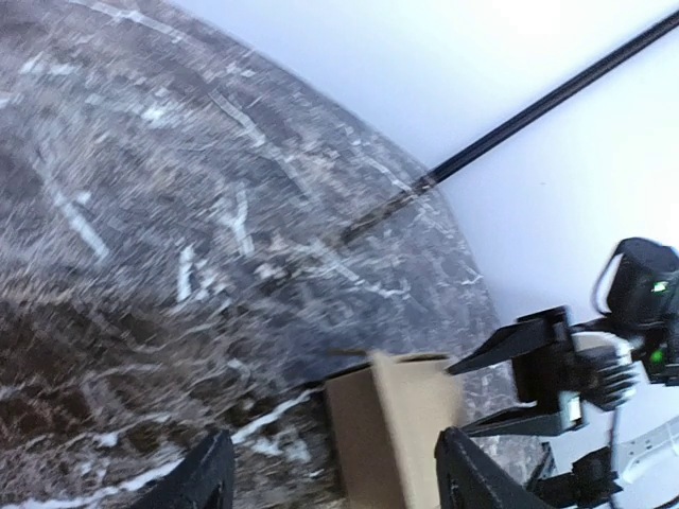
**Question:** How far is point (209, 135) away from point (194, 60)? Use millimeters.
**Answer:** Approximately 118 millimeters.

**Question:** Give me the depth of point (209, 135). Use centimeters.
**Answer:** Point (209, 135) sits about 30.2 centimeters away.

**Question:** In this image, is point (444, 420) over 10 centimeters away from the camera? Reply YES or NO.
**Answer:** YES

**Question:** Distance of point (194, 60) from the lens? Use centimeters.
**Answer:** About 34.0 centimeters from the camera.

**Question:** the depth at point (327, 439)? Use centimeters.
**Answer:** Approximately 23.7 centimeters.

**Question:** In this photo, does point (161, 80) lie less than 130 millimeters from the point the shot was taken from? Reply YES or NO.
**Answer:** NO

